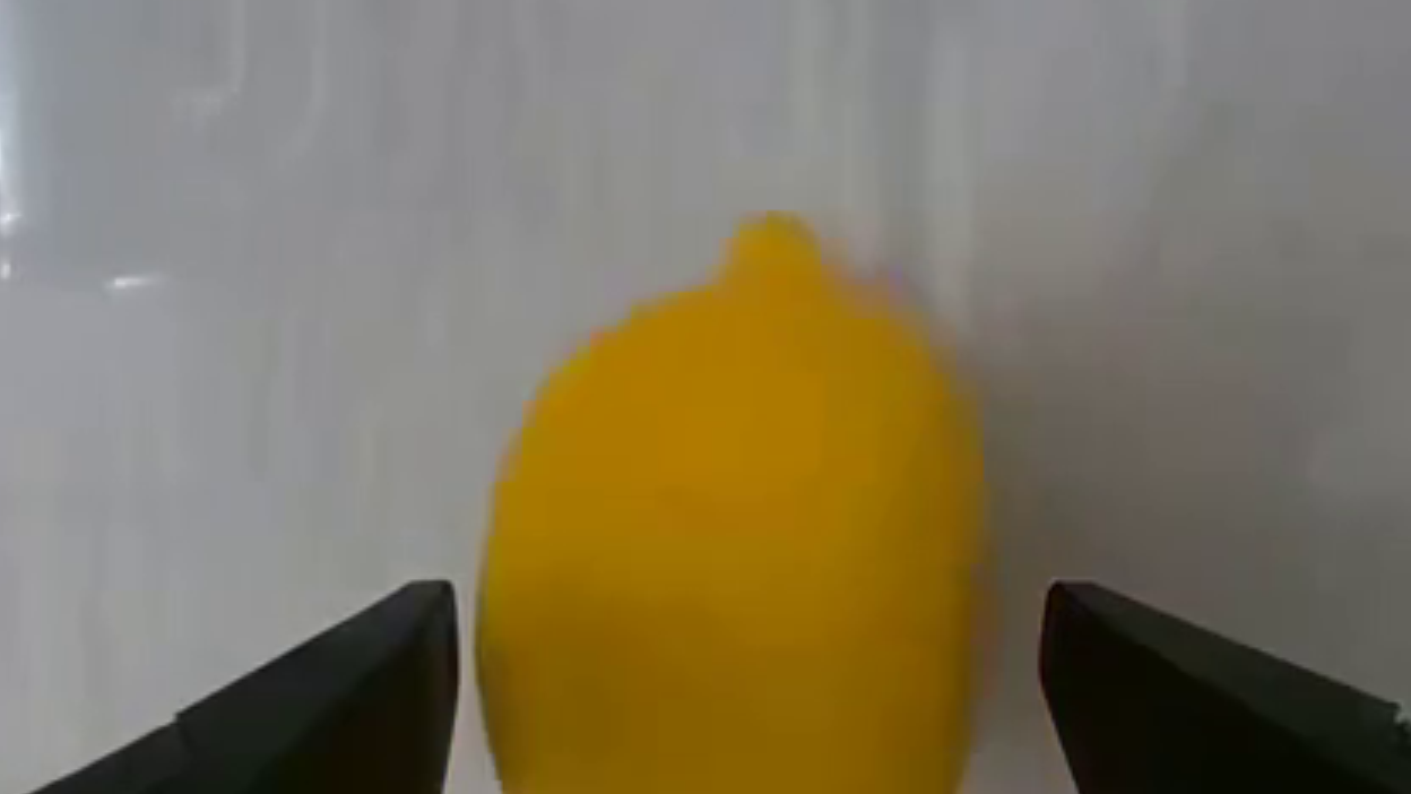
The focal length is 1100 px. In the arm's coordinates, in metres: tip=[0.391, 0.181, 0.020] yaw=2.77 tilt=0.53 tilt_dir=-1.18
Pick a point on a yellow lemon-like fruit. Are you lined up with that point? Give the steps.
Yellow lemon-like fruit: pixel (812, 676)
Going straight down, the gripper lands at: (813, 622)
Offset right in the image ≈ 0.007 m
Offset up in the image ≈ -0.001 m
Image right, in the arm's axes = (cos(yaw), sin(yaw)) = (cos(2.77), sin(2.77)) = (-0.932, 0.363)
Image up, in the arm's axes = (-sin(yaw), cos(yaw)) = (-0.363, -0.932)
Move = offset right × image right + offset up × image up = 0.007 × (-0.932, 0.363) + (-0.001) × (-0.363, -0.932) = (-0.006, 0.003) m
New position = tip + move = (0.391, 0.181) + (-0.006, 0.003) = (0.385, 0.184) m
Length of the move = √((-0.006)² + 0.003²) = 0.007 m
Lined up (within 0.02 m)? 0.007 < 0.02, so yes
